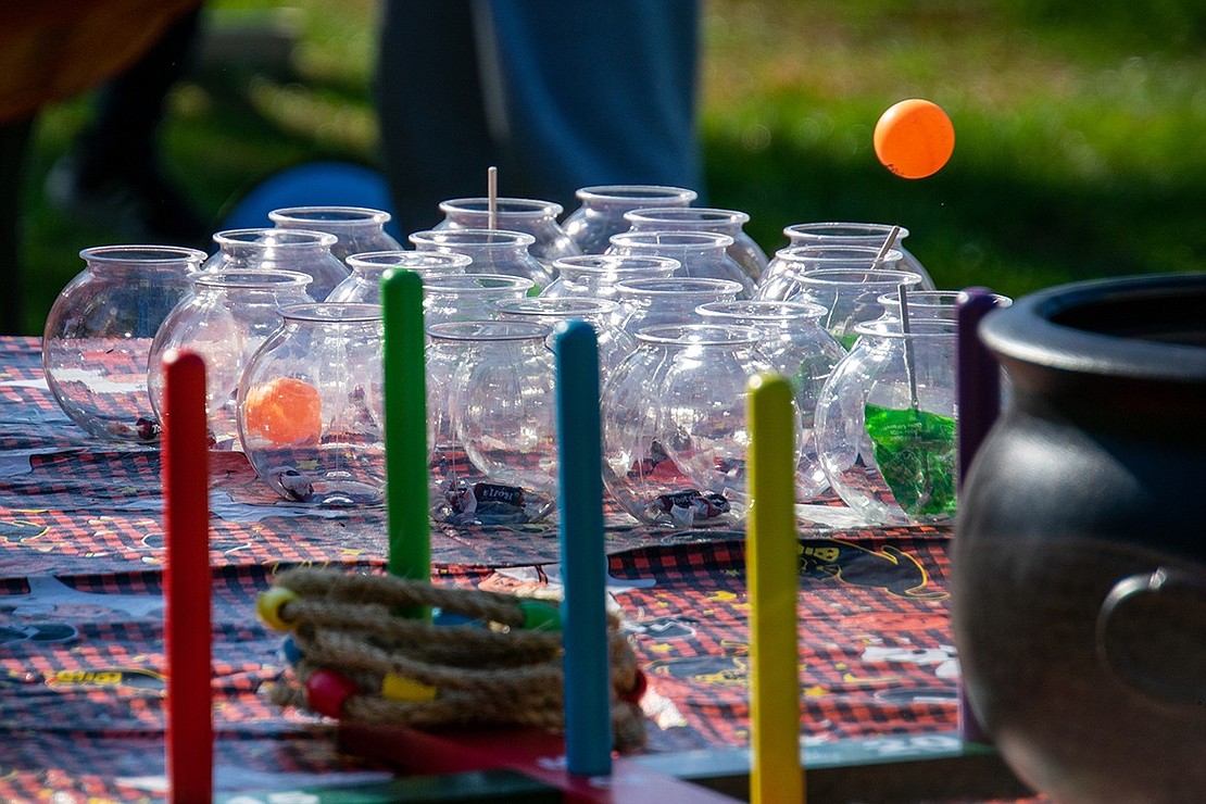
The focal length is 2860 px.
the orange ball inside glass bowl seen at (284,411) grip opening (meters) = 0.04
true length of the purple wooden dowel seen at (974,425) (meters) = 0.19
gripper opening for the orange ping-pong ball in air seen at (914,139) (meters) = 0.04
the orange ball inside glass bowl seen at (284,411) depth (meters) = 1.49
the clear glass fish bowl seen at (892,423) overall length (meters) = 0.10
